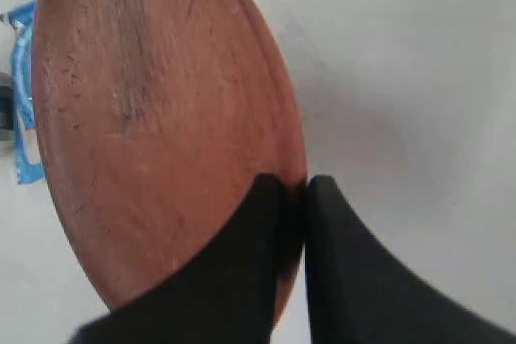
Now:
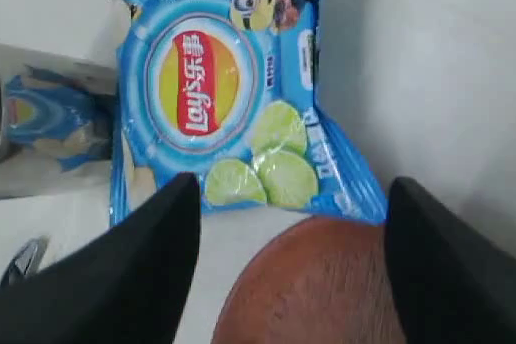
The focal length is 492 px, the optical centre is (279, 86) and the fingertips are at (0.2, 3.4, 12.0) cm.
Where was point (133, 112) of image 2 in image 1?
[21, 94]
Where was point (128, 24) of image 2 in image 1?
[14, 39]
